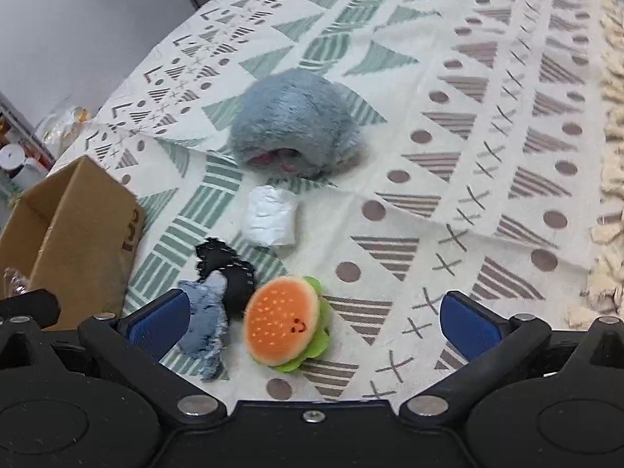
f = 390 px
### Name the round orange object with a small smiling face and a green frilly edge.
a toy burger

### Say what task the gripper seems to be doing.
picking up items from a cloth-covered surface

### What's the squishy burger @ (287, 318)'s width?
2.1 inches

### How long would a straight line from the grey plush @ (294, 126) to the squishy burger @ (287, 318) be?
5.0 inches

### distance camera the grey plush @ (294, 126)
10.4 inches

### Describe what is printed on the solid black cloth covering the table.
The cloth isn't solid black; it is off-white with green and brown triangles, dots and other patterns.

